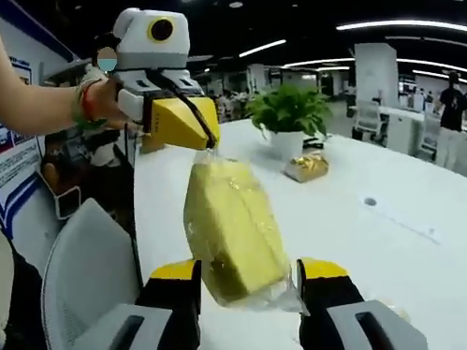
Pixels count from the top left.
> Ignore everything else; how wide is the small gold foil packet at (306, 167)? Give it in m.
0.092 meters.
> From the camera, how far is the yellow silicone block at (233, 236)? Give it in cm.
9.7 centimeters.
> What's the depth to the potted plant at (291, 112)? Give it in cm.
74.9 centimeters.
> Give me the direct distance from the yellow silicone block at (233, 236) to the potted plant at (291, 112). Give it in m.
0.731 meters.
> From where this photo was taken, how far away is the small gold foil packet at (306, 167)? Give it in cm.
65.2 centimeters.
